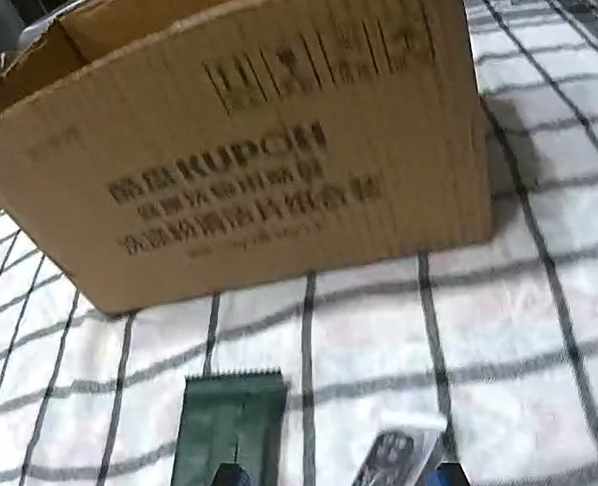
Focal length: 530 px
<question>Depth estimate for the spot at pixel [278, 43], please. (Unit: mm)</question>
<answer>182</answer>
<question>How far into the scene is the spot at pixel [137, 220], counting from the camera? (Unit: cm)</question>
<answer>25.2</answer>
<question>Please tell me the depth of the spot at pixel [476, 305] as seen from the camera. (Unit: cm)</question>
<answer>23.5</answer>
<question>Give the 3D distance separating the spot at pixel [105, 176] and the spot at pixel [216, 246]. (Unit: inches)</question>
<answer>2.6</answer>
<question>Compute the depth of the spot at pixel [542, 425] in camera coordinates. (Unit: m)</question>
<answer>0.186</answer>
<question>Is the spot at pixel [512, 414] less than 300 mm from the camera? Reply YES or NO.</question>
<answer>YES.</answer>
